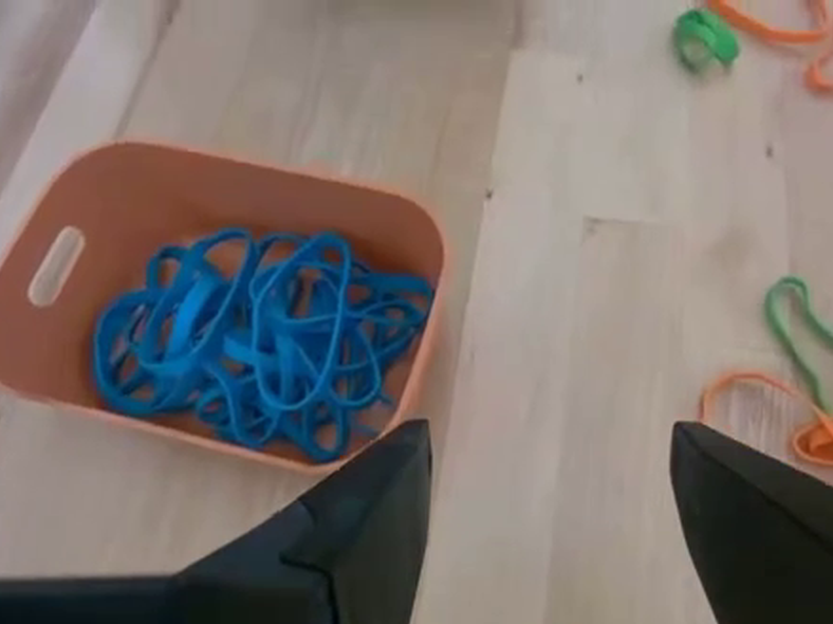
To line the gripper up with the orange basket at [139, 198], it needs to move 15.5 cm left.
To be level with the orange basket, the gripper must still advance 15.8 cm.
From the hand camera's perspective, the orange basket is offset from the gripper centerline by 2.4 cm up.
